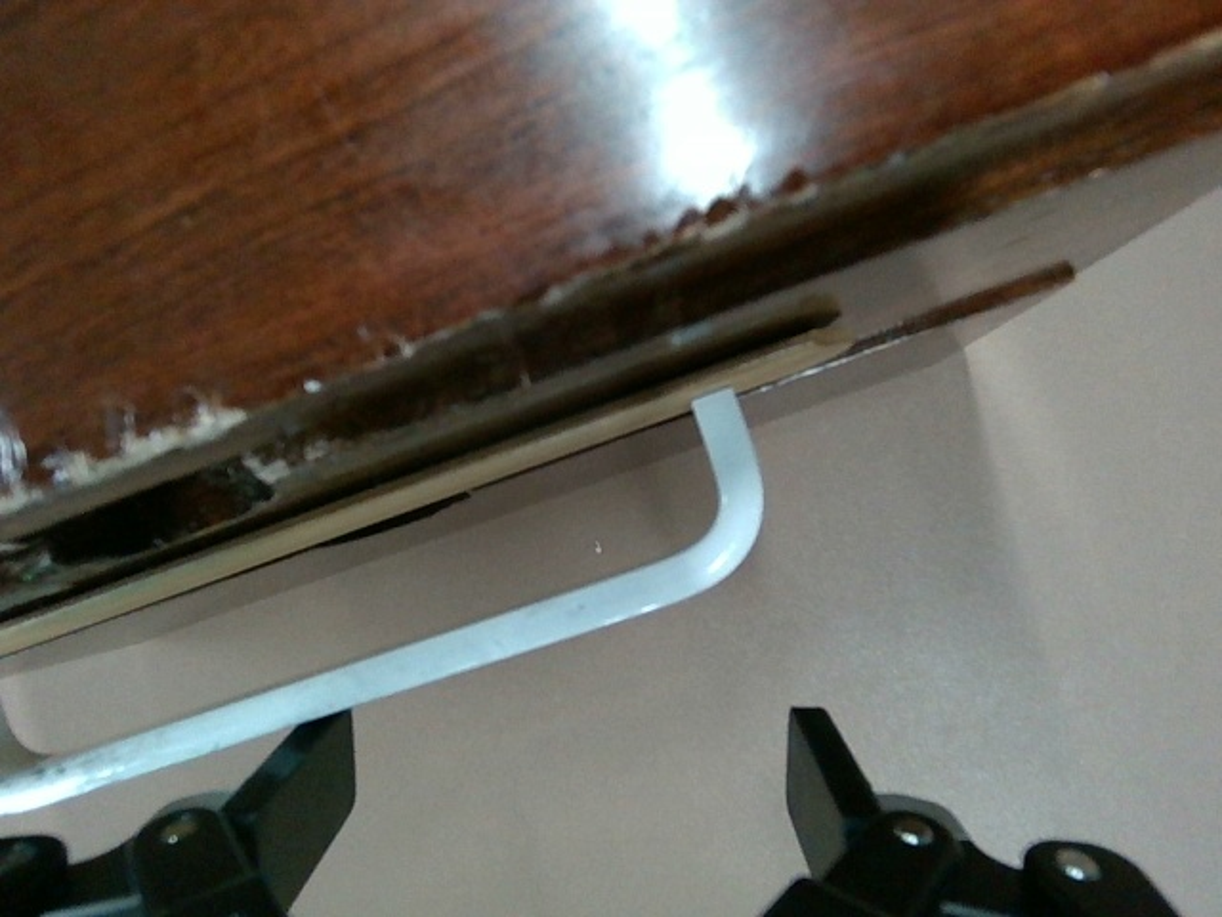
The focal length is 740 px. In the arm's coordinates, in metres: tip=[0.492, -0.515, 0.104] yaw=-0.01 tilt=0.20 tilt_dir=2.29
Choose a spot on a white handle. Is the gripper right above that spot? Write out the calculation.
White handle: at (631, 583)
Spot straight below the gripper: (631, 649)
Gap right in the picture ~ 0.021 m
Gap up in the picture ~ 0.040 m
Picture right, in the arm's axes = (cos(yaw), sin(yaw)) = (cos(-0.01), sin(-0.01)) = (1.000, -0.010)
Picture up, in the arm's axes = (-sin(yaw), cos(yaw)) = (0.010, 1.000)
Move = gap right * picture right + gap up * picture up = 0.021 * (1.000, -0.010) + 0.040 * (0.010, 1.000) = (0.021, 0.040) m
Target = tip + move = (0.492, -0.515) + (0.021, 0.040) = (0.513, -0.475) m
Length of the move = sqrt(0.021**2 + 0.040**2) = 0.045 m
Lined up (within 0.02 m)? 0.045 >= 0.02, so no
